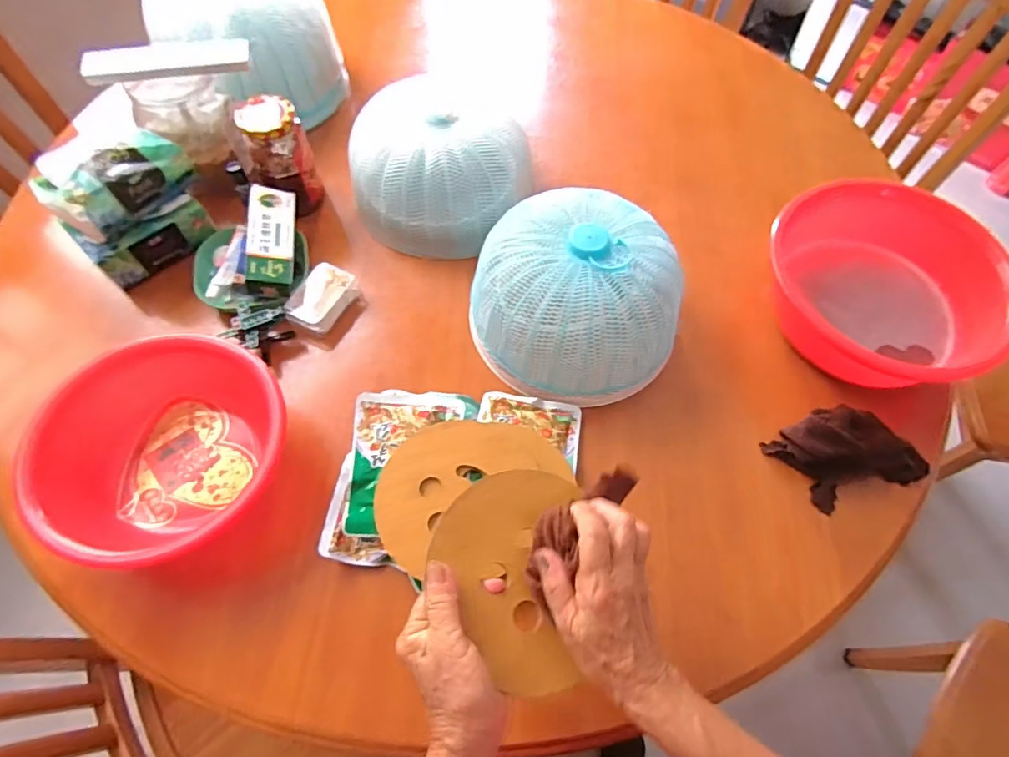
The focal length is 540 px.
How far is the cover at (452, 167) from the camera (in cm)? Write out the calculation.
Endpoints: (430, 74), (430, 259)
Real size: about 23.6 cm
Size in the image = 259 - 74 = 185 px
Distance = focal length * real size / size in the image = 540 * 23.6 / 185 = 68.9 cm
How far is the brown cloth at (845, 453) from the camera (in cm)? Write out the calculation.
Endpoints: (761, 444), (930, 472)
Real size: about 18.6 cm
Size in the image = sqrt((930 - 761)^2 + (472 - 444)^2) = 171 px
Distance = focal length * real size / size in the image = 540 * 18.6 / 171 = 58.7 cm
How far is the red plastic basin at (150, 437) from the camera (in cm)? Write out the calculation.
Endpoints: (18, 453), (281, 451)
Real size: about 26.2 cm
Size in the image = sqrt((281 - 18)^2 + (453 - 451)^2) = 263 px
Distance = focal length * real size / size in the image = 540 * 26.2 / 263 = 53.8 cm
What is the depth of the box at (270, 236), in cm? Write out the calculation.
Endpoints: (273, 188), (268, 285)
Real size: about 11.5 cm
Size in the image = sqrt((273 - 268)^2 + (285 - 188)^2) = 97 px
Distance = focal length * real size / size in the image = 540 * 11.5 / 97 = 64.0 cm
